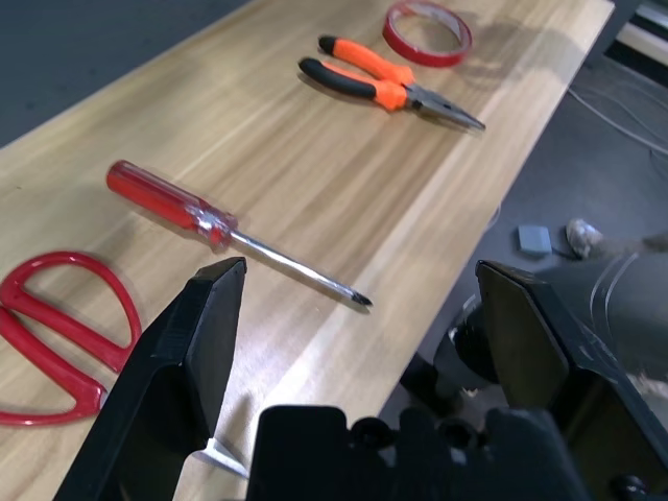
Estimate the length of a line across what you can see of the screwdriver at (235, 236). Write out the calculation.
Actual size: about 17.8 cm
Edges: (110, 171), (369, 305)
Size in pixels = sqrt((369 - 110)^2 + (305 - 171)^2) = 292 px
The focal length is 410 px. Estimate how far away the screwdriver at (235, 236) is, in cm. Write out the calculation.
Depth = focal length * actual size / size in pixels = 410 * 17.8 / 292 = 25.0 cm
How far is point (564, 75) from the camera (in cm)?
40.5
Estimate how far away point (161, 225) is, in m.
0.259
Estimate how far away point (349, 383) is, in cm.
22.7
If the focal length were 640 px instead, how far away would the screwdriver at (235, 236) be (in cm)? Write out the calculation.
Depth = focal length * actual size / size in pixels = 640 * 17.8 / 292 = 39.0 cm
